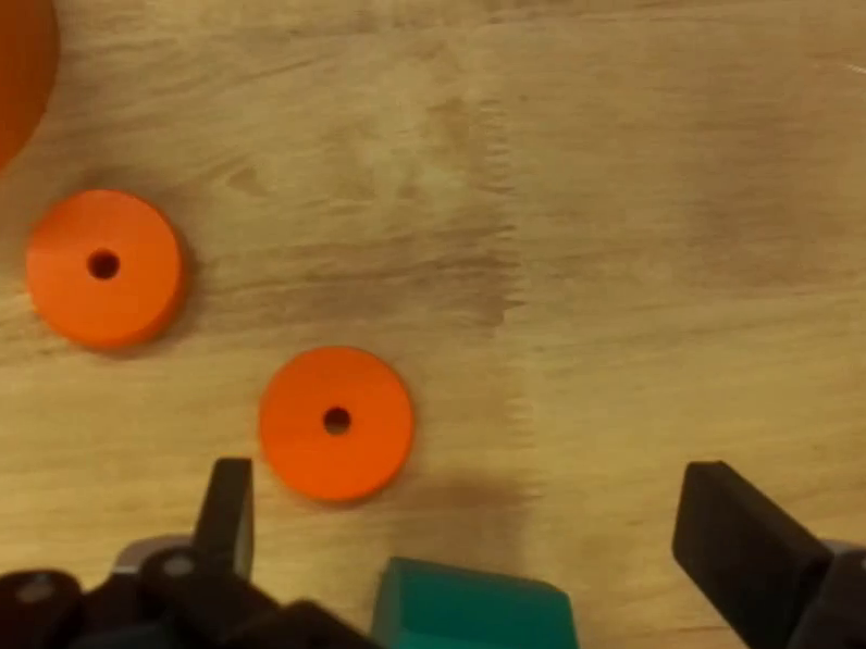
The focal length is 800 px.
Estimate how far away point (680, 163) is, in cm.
20.5
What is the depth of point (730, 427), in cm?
20.3
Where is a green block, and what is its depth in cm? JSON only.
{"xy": [455, 612], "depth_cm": 17.3}
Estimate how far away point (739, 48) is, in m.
0.207
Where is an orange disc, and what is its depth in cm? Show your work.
Pixel: (334, 406)
Edge pixels: (336, 347), (336, 500)
Span in pixels = 500 - 347 = 153 px
Actual span ≈ 3.6 cm
Distance = focal length · actual span / span in pixels = 800 · 3.6 / 153 = 18.8 cm
